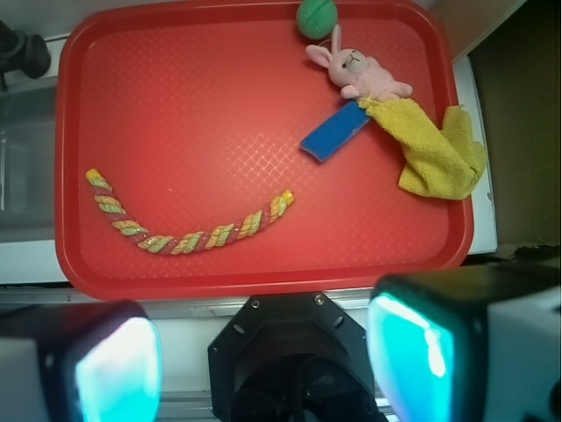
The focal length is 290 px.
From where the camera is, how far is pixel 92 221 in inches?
11.25

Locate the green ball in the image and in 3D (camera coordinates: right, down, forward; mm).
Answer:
(316, 17), at (49, -194, 274)

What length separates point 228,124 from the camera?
11.61 inches

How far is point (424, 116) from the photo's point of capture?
0.833ft

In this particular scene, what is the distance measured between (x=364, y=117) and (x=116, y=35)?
27.9 cm

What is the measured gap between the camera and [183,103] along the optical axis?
295 millimetres

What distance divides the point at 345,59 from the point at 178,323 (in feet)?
1.000

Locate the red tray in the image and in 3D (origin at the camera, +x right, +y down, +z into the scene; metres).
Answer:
(263,276), at (-0.003, 0.060, 0.282)

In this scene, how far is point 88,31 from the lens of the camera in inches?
11.41

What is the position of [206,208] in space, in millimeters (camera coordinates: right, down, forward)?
(-60, -6, 289)

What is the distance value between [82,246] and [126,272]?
5.3cm

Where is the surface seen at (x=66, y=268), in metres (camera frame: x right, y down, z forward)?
(-0.195, 0.052, 0.271)

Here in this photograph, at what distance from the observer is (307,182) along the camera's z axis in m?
0.293

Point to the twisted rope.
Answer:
(189, 238)

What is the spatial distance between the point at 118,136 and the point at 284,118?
6.76 inches

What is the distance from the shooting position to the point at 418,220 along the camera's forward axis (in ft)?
0.964

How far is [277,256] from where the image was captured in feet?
0.945
